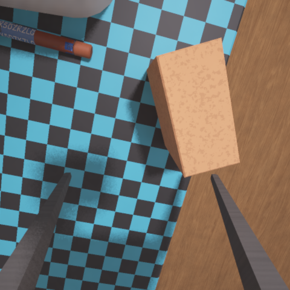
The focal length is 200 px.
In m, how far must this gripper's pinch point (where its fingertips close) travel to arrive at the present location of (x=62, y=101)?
0.090

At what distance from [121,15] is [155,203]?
0.160m

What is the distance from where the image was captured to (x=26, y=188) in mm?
182

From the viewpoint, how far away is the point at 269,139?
3.094 ft

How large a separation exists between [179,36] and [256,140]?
0.920 metres

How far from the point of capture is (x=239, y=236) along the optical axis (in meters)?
0.099

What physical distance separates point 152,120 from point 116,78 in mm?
45

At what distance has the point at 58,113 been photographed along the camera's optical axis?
0.548 ft

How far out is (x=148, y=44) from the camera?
0.158m

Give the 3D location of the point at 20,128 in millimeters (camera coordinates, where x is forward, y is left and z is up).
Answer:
(168, 104, 14)

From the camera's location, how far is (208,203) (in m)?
1.011

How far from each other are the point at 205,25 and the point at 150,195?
0.149 metres

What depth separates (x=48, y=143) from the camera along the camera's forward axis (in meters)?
0.173

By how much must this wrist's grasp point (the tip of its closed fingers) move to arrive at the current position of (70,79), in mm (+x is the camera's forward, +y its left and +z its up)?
(24, 57, 72)

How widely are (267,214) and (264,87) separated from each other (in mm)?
628

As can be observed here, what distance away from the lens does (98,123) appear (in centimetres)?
17.1

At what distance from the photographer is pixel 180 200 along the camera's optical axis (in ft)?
0.639

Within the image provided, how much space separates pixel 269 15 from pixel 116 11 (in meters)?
0.925

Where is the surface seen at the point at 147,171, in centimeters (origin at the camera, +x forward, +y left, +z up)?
(18.5, -0.2, -2.4)

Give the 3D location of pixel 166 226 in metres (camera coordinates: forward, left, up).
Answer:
(0.202, -0.022, -0.081)
